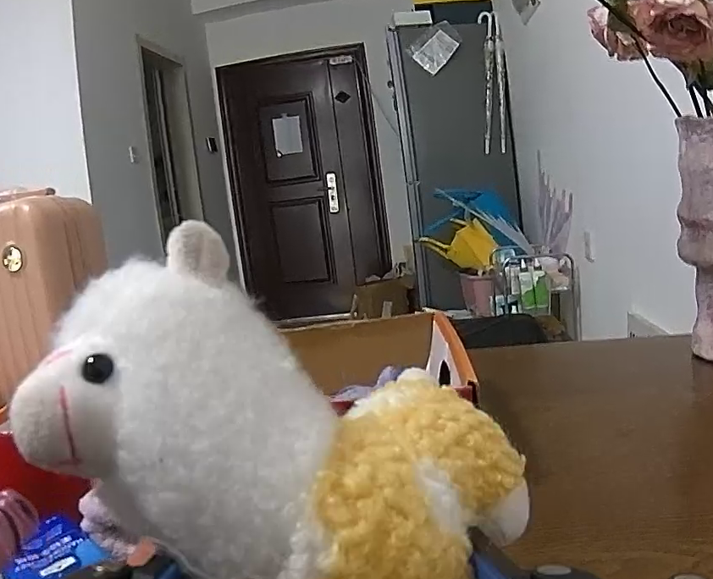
Input: How far would I have to move to get from the spot at pixel <91, 35> to the spot at pixel <530, 372> in a straight line, in centimetres?
Output: about 306.3 cm
Input: Compare the depth of the spot at pixel <91, 35> and the spot at pixel <43, 386>. Which is farther?
Output: the spot at pixel <91, 35>
Input: Looking at this photo, what's the depth of the spot at pixel <18, 404>, in centimetres?
Output: about 10.5 cm
Input: How much farther than the spot at pixel <5, 469> is the spot at pixel <530, 372> from the camera, in centimetres?
Output: about 22.6 cm
